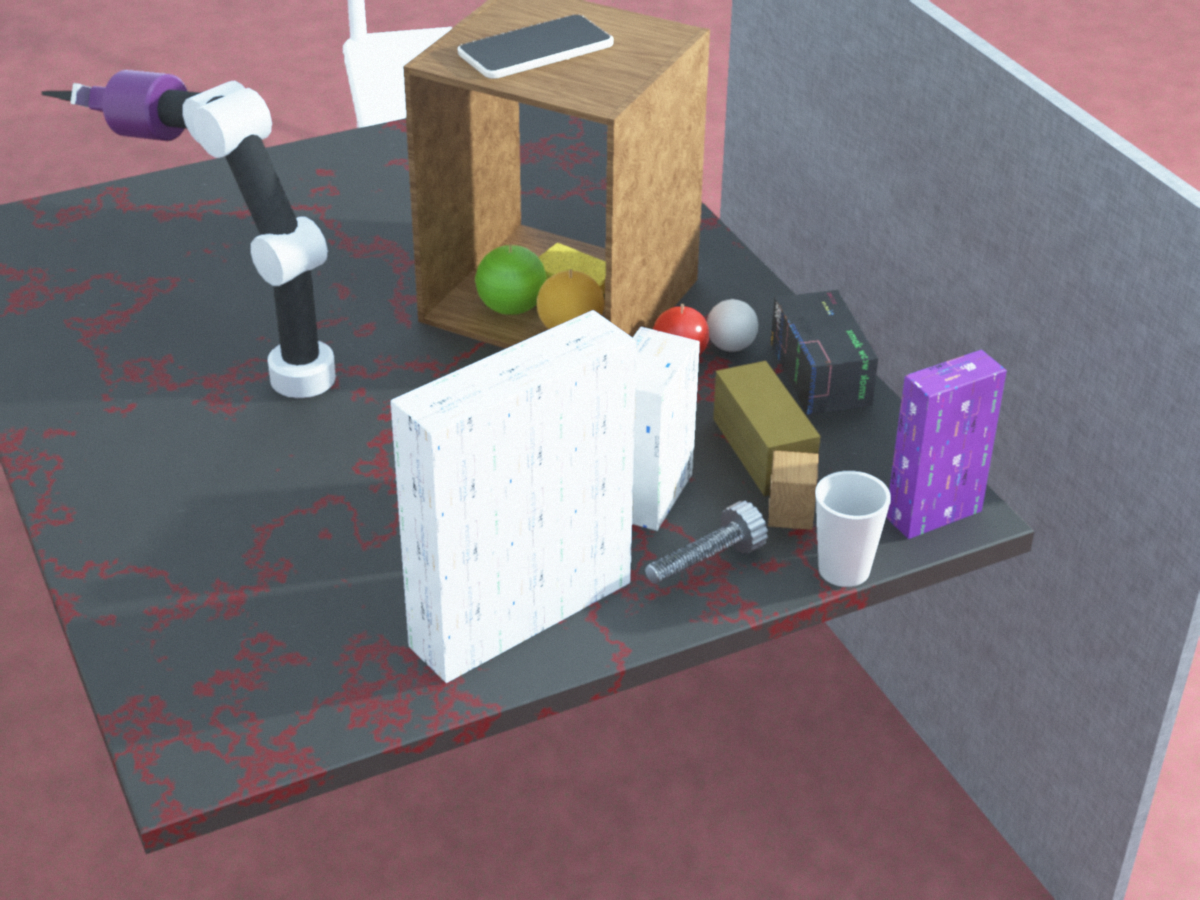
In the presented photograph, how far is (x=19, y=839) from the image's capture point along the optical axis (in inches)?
99.77

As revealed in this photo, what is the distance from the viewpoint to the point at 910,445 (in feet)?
5.82

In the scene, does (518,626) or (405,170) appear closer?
(518,626)

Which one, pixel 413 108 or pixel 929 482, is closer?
pixel 929 482

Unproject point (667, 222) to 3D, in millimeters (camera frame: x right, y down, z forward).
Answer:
(73, -247, 2043)

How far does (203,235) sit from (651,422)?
29.74 inches

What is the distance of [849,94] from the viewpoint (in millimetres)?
2405

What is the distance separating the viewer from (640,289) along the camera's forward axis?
6.656ft

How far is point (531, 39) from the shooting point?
1.95m

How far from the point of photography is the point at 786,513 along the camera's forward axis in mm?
1827

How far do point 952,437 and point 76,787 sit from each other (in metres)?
1.43

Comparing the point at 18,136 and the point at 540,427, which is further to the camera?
the point at 18,136

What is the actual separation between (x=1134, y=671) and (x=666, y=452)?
71.5 cm

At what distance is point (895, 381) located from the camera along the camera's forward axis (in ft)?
8.18

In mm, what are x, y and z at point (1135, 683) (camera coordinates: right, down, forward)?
(619, 270, 2175)

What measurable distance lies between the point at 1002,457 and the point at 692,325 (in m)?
0.51

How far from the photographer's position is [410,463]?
5.081ft
